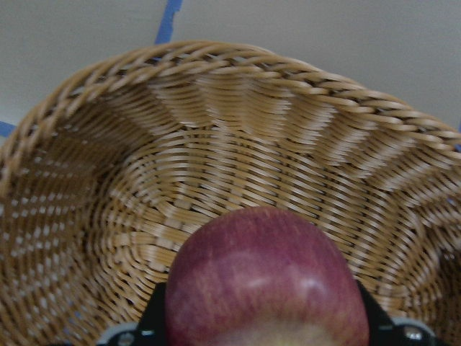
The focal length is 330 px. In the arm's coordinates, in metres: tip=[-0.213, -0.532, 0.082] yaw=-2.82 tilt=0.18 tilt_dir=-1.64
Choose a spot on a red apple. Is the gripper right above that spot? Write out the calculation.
Red apple: pixel (258, 279)
Where the gripper would land: (256, 294)
Offset right in the image ≈ -0.003 m
Offset up in the image ≈ 0.015 m
Image right, in the arm's axes = (cos(yaw), sin(yaw)) = (cos(-2.82), sin(-2.82)) = (-0.949, -0.316)
Image up, in the arm's axes = (-sin(yaw), cos(yaw)) = (0.316, -0.949)
Move = offset right * image right + offset up * image up = -0.003 * (-0.949, -0.316) + 0.015 * (0.316, -0.949) = (0.008, -0.013) m
New position = tip + move = (-0.213, -0.532) + (0.008, -0.013) = (-0.205, -0.545) m
Length of the move = sqrt(0.008^2 + (-0.013)^2) = 0.015 m
Lined up (within 0.02 m)? 0.015 < 0.02, so yes
